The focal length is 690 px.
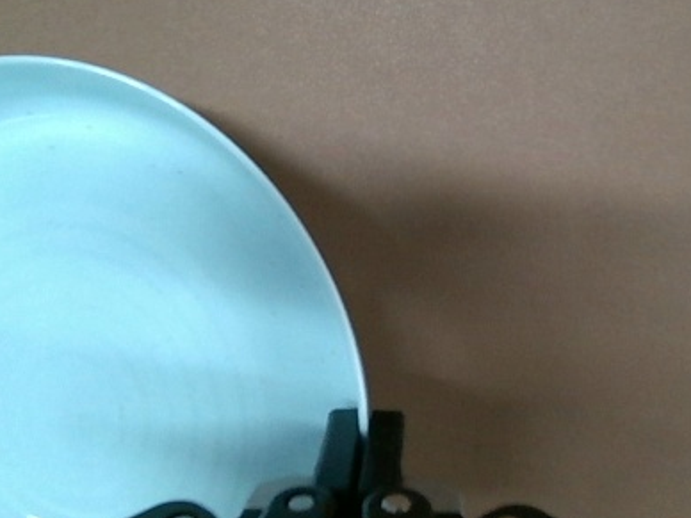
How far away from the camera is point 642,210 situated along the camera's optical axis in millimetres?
189

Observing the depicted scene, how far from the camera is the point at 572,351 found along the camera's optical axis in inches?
7.82

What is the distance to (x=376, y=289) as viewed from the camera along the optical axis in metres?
0.20

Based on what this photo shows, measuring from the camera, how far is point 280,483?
5.30 inches

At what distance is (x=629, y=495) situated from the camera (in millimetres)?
205

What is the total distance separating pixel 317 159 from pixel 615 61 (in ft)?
0.29

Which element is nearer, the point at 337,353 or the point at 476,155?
the point at 337,353

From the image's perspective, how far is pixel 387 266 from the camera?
20.0 cm

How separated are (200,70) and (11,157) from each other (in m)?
0.05

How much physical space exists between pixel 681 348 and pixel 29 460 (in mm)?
188

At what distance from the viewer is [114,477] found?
0.20 metres

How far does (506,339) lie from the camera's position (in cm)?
20.0

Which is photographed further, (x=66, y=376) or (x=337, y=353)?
(x=66, y=376)

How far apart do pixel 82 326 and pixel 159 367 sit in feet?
0.08

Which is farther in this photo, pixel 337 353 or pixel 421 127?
pixel 421 127

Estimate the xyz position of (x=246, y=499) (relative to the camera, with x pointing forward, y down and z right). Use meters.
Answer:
(0.187, 0.062, -0.025)

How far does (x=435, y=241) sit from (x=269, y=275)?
0.167ft

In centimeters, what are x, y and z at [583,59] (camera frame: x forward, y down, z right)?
(18.3, -5.5, 6.6)

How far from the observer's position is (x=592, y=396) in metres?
0.20

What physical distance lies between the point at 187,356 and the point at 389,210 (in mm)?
67

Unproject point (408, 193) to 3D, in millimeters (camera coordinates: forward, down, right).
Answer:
(196, -19, 18)
